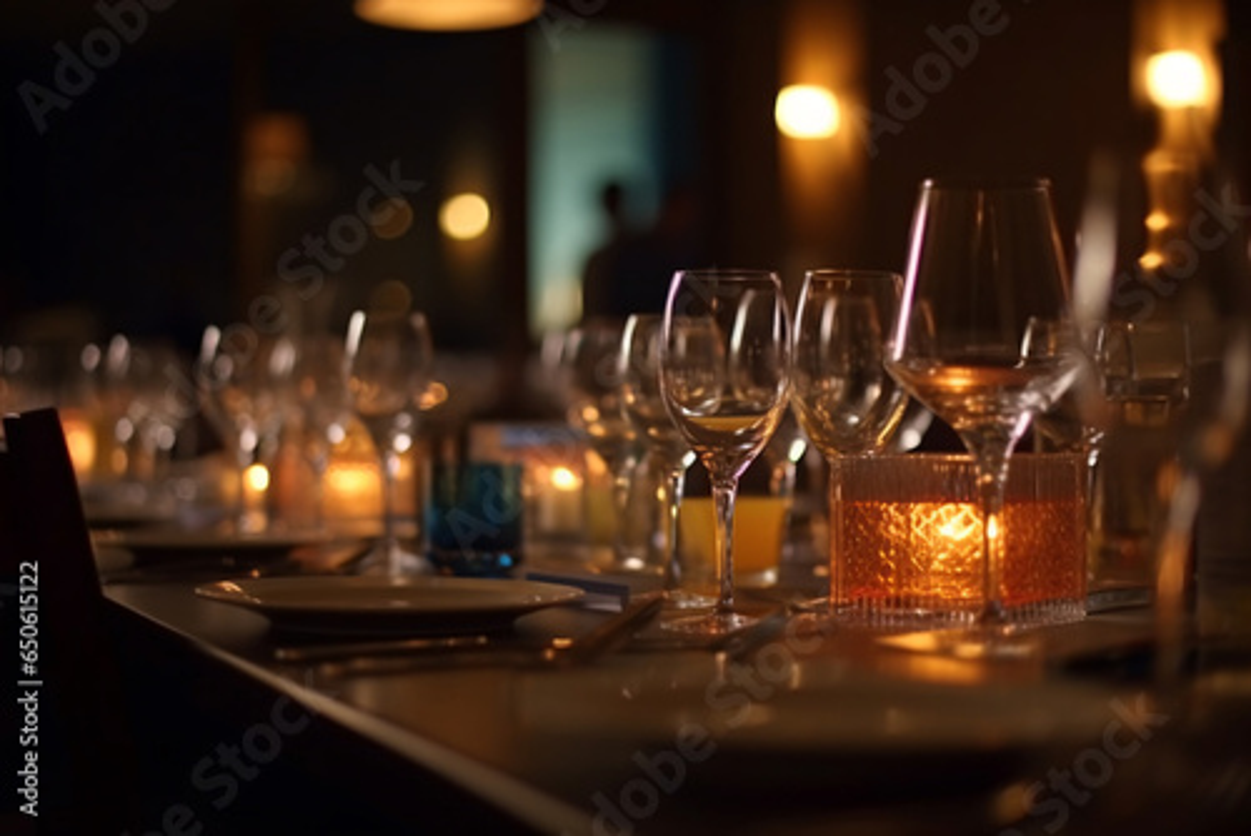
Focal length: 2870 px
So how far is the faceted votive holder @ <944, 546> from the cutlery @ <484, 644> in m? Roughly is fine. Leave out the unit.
0.3
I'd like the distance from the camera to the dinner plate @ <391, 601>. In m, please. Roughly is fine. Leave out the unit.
1.5
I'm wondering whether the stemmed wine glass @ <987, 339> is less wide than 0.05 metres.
nope
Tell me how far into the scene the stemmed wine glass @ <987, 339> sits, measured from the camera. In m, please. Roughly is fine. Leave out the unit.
1.4
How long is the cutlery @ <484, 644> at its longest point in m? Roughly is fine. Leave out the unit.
0.2
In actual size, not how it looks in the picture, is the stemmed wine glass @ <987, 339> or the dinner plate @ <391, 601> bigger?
stemmed wine glass
